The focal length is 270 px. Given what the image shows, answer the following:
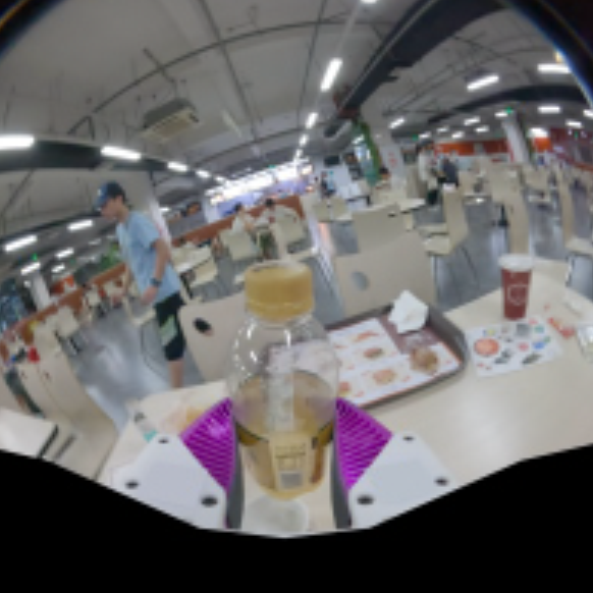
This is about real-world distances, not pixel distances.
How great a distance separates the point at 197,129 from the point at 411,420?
6.25 meters

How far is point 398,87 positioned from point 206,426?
6.76m

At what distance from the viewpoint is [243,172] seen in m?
6.85

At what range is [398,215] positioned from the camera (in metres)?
1.63

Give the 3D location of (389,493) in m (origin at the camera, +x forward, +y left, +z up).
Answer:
(0.060, -0.029, -0.060)

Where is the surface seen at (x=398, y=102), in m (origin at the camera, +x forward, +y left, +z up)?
(5.138, -2.727, 5.020)

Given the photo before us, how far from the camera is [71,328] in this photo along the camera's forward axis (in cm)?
332.9

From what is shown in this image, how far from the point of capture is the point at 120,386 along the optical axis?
7.552 ft

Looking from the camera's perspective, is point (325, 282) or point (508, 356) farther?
point (325, 282)

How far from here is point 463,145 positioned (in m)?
5.74

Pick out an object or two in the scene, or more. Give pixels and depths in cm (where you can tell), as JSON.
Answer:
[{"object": "person", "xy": [151, 261]}, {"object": "tray", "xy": [401, 359], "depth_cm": 46.2}, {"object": "plastic bottle", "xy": [285, 398], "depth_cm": 9.7}, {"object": "red paper cup", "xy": [515, 282]}, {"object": "pale table", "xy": [524, 414]}]

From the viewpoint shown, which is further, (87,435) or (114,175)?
(114,175)

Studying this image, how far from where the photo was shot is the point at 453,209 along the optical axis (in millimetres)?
1634

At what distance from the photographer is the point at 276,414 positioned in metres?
0.10

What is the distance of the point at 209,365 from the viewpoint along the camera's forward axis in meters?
0.81

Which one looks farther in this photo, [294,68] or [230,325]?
[294,68]

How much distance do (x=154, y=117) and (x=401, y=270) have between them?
3.97 meters

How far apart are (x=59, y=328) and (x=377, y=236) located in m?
4.91
